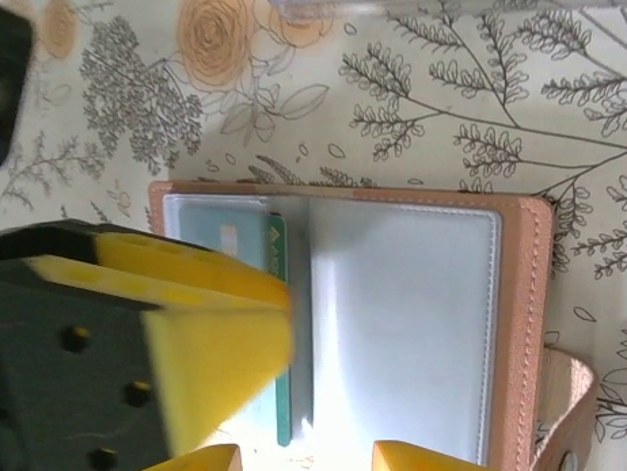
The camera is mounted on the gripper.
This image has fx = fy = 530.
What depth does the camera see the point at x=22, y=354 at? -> It's 10.8 cm away.
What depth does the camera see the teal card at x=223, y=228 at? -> It's 19.4 cm away.
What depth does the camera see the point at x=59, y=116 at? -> It's 26.7 cm away.
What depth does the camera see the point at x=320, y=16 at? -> It's 17.0 cm away.
